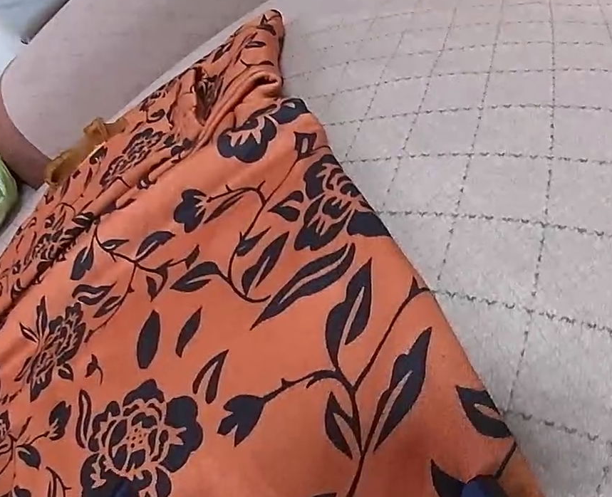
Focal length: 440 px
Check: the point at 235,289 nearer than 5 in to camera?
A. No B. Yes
A
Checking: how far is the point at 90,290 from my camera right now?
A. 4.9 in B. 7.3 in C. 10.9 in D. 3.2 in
C
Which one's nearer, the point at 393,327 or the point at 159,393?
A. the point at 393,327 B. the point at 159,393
A
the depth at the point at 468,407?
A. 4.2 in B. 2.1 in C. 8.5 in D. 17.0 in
A
